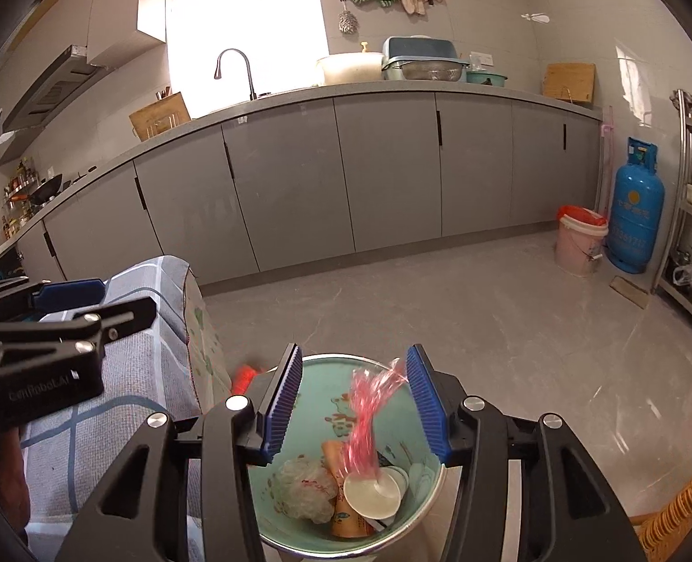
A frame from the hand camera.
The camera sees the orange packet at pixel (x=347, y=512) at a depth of 10.8 inches.
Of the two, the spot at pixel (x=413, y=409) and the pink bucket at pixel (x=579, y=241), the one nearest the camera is the spot at pixel (x=413, y=409).
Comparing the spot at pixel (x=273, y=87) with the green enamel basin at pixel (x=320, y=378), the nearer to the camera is the green enamel basin at pixel (x=320, y=378).
